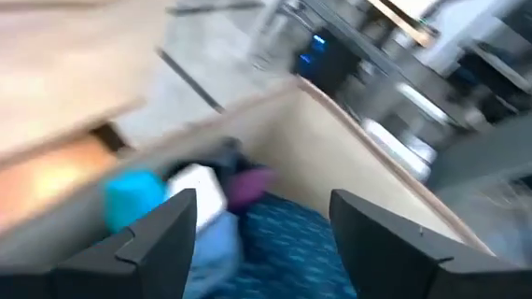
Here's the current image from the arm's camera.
- How far is the small white tag at [196, 177] laterally from where the fingertips are?
- 4.0 cm to the left
- How far should the end effector advance along its axis to be level with the small white tag at [196, 177]?
- 10.2 cm
